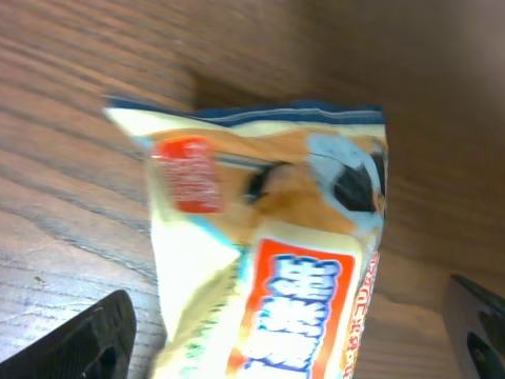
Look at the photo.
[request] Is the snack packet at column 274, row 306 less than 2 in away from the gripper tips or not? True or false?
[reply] True.
